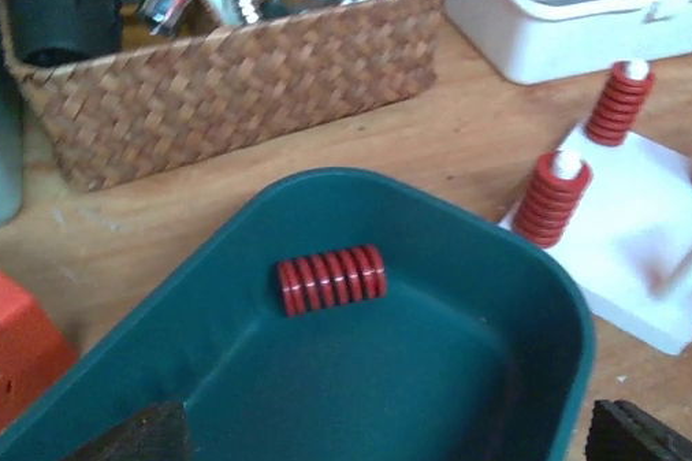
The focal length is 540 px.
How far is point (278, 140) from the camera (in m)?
0.38
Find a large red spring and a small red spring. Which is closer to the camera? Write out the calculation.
Large red spring: pixel (629, 82), depth ~ 34.1 cm
Small red spring: pixel (341, 277), depth ~ 26.9 cm
Depths: 26.9 < 34.1
Closer: small red spring
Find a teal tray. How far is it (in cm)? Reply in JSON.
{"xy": [393, 427], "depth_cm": 24.9}
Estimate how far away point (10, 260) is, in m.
0.29
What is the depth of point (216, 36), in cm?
29.2
